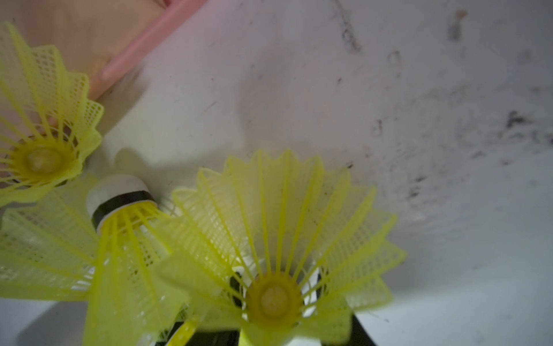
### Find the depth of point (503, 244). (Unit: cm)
7.1 cm

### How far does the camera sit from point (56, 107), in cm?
8.9 cm

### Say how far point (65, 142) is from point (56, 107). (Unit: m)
0.016 m

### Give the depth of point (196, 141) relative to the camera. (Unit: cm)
9.4 cm

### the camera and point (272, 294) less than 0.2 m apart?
Yes

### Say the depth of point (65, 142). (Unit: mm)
97 mm

